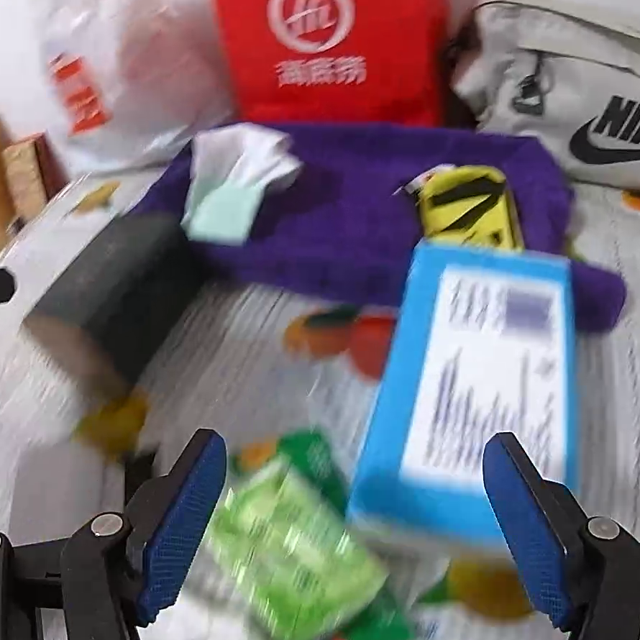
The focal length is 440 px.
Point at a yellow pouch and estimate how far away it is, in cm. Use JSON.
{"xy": [472, 208], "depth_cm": 31.7}
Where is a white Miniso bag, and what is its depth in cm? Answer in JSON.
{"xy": [108, 49], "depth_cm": 34.2}
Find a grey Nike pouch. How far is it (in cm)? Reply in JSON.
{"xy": [626, 114], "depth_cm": 31.5}
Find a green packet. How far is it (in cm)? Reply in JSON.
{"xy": [295, 553], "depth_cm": 16.1}
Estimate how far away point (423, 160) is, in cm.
40.5
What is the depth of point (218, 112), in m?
0.47
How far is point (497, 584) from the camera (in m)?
0.17
